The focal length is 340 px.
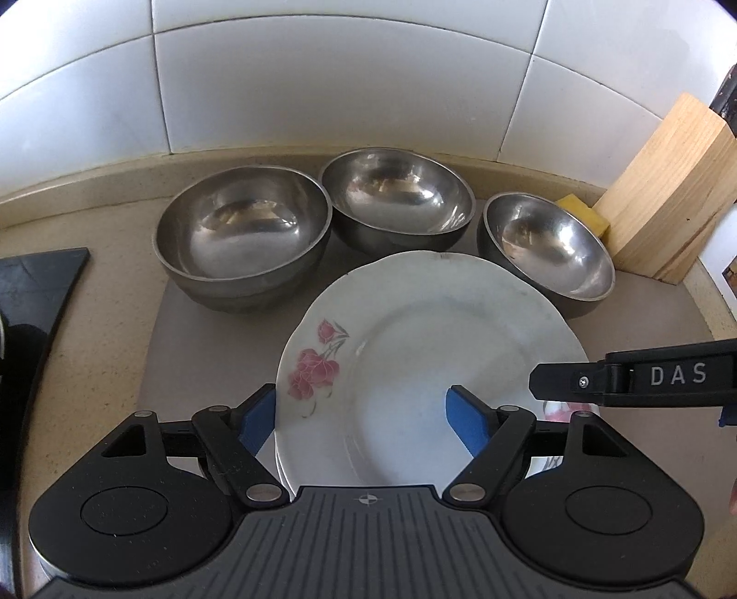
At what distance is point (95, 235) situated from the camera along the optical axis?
25.0 cm

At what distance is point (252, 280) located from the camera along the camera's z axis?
0.557 feet

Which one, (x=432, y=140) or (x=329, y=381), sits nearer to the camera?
(x=329, y=381)

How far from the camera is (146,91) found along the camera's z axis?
0.679 feet

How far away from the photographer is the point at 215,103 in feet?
0.78

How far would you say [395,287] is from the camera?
17.4cm

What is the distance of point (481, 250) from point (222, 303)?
172 millimetres

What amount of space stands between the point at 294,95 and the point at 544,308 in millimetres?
254

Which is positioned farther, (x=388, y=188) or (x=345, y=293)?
(x=388, y=188)

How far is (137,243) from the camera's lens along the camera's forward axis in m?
0.25

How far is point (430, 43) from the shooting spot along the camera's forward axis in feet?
0.70

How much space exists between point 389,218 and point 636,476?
0.765 feet

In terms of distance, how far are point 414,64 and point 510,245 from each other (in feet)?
0.56

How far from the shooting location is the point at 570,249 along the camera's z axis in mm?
247

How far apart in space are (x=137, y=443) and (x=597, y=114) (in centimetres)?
44.0

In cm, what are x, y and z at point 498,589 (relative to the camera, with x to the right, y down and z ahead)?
(1.9, 4.0, 3.5)

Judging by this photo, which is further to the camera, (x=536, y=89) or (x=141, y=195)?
(x=141, y=195)

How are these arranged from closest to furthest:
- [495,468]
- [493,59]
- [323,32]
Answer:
[495,468] → [323,32] → [493,59]

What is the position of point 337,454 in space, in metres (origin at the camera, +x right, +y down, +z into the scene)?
(-0.013, 0.061, 0.138)

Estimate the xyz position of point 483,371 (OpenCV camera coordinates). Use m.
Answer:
(0.060, 0.030, 0.169)

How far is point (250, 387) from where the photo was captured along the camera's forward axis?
18.9 centimetres

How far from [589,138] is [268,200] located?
1.124 feet

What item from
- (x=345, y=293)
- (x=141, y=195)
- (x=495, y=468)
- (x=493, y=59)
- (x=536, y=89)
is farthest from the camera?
(x=141, y=195)
